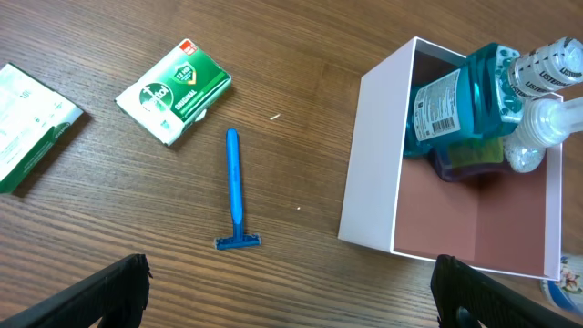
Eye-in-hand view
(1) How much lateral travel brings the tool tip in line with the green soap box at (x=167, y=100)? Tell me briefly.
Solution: Probably 107 mm left.
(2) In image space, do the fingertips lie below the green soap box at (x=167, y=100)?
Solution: Yes.
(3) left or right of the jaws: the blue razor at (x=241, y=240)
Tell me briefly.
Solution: Confirmed: left.
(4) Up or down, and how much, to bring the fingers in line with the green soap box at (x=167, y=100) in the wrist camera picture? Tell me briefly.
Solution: Around 9 mm up, I think.
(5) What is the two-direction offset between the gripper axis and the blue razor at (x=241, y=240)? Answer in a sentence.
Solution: Move the gripper 46 mm left and 114 mm down.
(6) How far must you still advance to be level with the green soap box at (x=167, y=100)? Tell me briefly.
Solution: Approximately 182 mm.
